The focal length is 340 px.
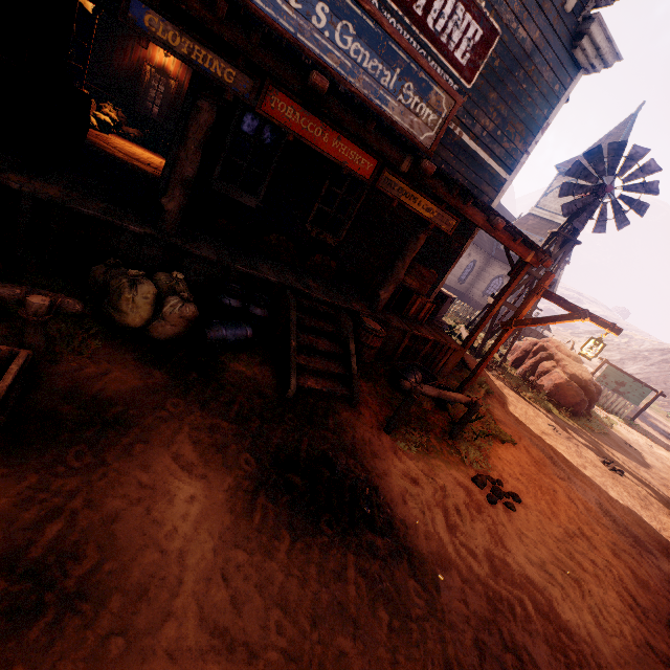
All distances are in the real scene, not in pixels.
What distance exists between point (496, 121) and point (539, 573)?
8575mm

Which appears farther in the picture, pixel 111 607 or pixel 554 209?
pixel 554 209

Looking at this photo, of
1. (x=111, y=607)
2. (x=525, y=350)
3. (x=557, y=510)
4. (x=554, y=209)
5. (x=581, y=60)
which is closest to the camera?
(x=111, y=607)

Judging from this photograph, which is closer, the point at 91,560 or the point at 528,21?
the point at 91,560

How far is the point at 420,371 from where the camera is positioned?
7707 mm

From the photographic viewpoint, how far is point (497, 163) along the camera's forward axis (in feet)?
26.8

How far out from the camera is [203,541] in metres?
2.52

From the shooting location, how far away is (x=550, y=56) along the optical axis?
7238mm

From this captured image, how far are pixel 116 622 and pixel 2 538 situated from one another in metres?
0.86

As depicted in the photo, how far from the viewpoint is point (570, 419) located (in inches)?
482

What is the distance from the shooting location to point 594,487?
760cm

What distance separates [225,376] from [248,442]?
1.12 metres

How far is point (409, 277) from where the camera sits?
311 inches

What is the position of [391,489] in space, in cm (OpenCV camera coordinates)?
(69, 189, 411)

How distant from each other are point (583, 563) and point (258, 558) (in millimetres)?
4907

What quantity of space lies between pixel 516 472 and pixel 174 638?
6.10 m

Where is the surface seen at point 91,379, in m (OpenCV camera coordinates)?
(-2.40, 0.44, 3.31)

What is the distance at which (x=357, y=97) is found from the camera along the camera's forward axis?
4.52 meters

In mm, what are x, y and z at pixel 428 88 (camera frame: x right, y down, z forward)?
(1344, -3536, 4805)

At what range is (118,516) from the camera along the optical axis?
2.41m

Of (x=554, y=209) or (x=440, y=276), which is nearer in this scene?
(x=440, y=276)

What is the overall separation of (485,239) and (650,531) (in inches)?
1055

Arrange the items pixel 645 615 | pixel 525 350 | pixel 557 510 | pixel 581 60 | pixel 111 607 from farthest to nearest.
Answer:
pixel 525 350, pixel 581 60, pixel 557 510, pixel 645 615, pixel 111 607
